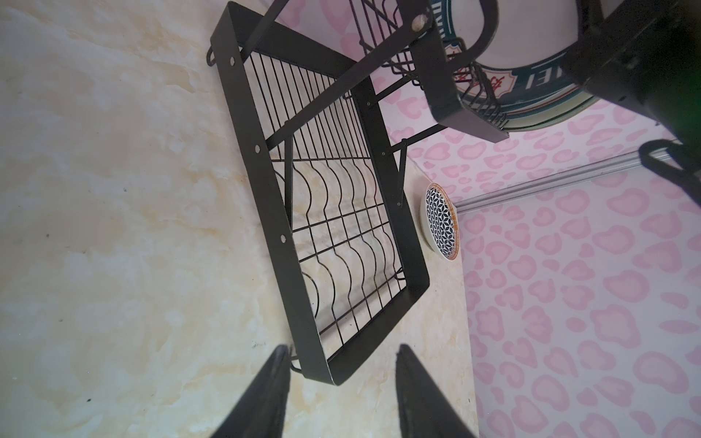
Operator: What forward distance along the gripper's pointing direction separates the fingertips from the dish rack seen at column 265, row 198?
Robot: Roughly 18.9 centimetres.
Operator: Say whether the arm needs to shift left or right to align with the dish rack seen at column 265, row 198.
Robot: Left.
